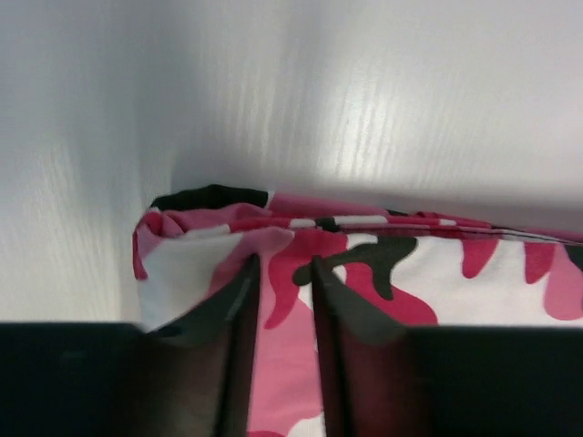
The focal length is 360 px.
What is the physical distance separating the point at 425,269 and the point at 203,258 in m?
0.103

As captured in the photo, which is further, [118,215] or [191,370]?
[118,215]

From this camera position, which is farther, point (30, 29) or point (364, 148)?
point (364, 148)

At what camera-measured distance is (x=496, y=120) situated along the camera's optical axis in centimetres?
17.0

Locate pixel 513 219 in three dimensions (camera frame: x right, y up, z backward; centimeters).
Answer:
(12.4, 0.0, -20.0)

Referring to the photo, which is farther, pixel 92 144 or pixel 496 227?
pixel 496 227

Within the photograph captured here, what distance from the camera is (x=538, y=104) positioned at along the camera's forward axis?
0.555ft

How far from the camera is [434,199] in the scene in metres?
0.185

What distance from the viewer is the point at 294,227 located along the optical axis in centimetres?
14.7

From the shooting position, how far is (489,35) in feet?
0.494

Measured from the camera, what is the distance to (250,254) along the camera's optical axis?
14.3 cm

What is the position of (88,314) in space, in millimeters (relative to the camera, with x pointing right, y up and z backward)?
(-108, -50, -188)

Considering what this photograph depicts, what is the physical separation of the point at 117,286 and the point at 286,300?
0.288 ft

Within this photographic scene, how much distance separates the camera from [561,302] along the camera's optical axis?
18.6 centimetres

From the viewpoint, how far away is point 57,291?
17.8cm

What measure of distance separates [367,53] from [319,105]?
2.8 cm

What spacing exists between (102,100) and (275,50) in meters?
0.071

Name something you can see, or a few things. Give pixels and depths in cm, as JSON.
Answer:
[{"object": "table", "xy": [364, 91], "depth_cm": 15.4}, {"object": "trousers", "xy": [401, 274], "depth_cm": 17.0}]
